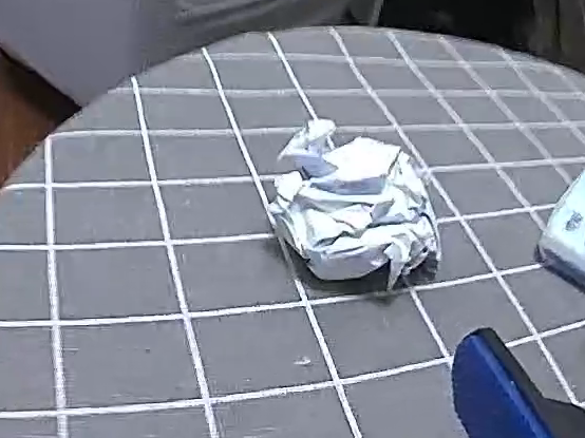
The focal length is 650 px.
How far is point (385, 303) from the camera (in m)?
0.214
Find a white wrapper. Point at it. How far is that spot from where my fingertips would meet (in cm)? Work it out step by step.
Where the fingertips would meet: pixel (202, 320), depth: about 13.1 cm
White wrapper: pixel (353, 207), depth: about 20.5 cm
Forward = object depth - fingertip depth = 20.5 - 13.1 = 7.4 cm
Right of the fingertips: about 4.8 cm
Down from the fingertips: about -1.7 cm
Total distance = sqrt(forward^2 + right^2 + down^2) = sqrt(7.4^2 + 4.8^2 + (-1.7)^2) = 9.0 cm
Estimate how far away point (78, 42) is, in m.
0.970
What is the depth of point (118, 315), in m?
0.198
